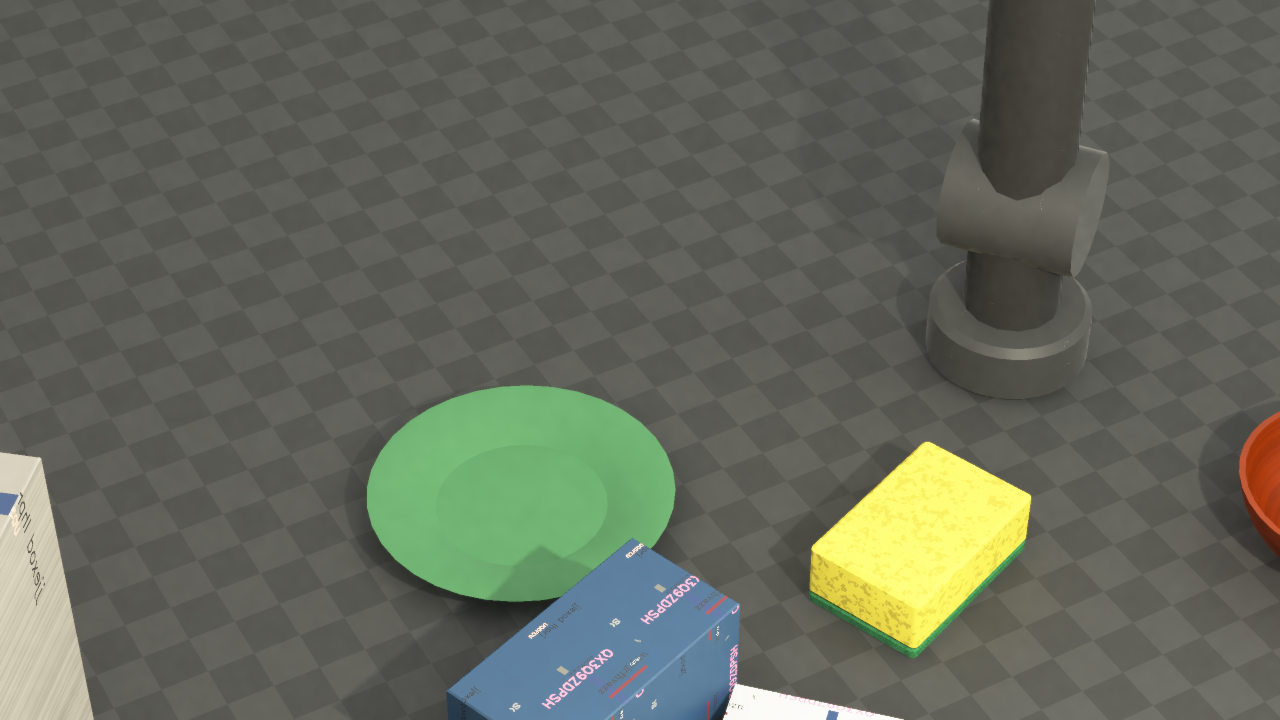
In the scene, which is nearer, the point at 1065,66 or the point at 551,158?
the point at 1065,66

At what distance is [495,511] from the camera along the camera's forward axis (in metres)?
1.351

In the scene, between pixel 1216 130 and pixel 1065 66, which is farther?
pixel 1216 130

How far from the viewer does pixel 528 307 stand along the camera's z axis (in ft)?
4.832

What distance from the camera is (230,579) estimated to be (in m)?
1.322

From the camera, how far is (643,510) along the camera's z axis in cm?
134.0

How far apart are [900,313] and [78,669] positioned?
490 millimetres

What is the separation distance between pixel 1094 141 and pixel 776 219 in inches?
7.87

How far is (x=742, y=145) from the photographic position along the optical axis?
5.185 feet

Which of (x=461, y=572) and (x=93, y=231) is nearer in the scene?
(x=461, y=572)

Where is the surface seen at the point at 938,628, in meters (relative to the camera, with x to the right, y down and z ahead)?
(0.141, 0.127, 1.290)

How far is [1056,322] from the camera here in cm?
141.0

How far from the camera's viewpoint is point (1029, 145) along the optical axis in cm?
132.2

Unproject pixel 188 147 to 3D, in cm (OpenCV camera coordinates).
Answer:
(-26.1, -12.3, 157.9)

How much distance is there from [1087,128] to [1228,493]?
12.01 inches

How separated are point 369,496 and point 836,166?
1.231 ft

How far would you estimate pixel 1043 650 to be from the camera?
1287 millimetres
